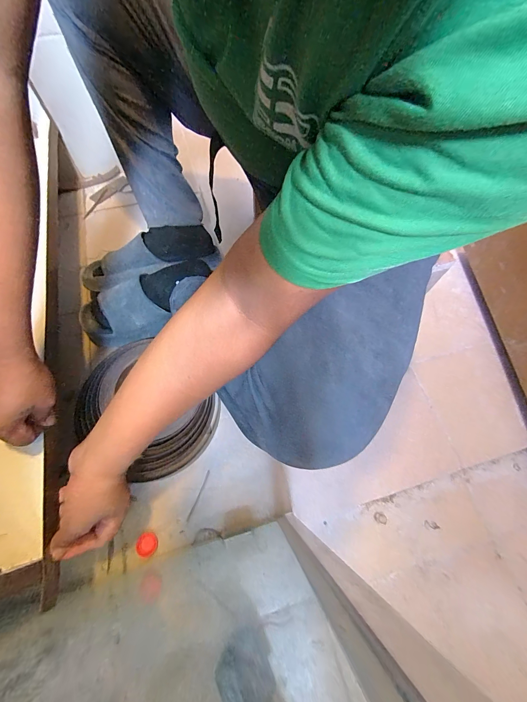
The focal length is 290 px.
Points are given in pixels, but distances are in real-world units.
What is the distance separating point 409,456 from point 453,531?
0.419 ft

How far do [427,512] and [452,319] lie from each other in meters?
0.393

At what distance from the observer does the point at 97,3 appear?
1.206ft

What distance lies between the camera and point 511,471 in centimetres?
53.5

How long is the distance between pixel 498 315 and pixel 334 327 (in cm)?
50.6

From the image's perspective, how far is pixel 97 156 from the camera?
75.3cm

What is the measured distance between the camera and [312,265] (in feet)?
0.608

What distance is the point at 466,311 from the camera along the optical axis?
2.059 feet

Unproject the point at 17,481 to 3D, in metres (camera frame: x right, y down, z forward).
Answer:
(-0.299, 0.157, 0.351)

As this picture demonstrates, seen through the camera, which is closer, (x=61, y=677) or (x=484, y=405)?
(x=61, y=677)

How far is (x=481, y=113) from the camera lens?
3.62 inches

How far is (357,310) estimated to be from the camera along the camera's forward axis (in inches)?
10.04

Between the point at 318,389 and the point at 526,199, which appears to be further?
the point at 318,389

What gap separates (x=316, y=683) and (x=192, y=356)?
493 mm

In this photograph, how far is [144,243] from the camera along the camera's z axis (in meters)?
0.545

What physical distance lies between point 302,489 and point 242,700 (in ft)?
0.777

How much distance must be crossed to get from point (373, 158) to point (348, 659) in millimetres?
595

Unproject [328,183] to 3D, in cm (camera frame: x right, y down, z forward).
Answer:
(3.4, -9.0, 15.2)

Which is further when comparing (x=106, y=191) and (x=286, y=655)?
(x=106, y=191)

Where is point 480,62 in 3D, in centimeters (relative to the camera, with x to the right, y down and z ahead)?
(6.6, -8.8, 8.6)

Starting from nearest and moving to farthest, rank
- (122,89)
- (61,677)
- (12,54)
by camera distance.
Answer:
(12,54)
(61,677)
(122,89)

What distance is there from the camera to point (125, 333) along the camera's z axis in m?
0.534

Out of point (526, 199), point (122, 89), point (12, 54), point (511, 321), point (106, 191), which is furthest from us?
point (106, 191)
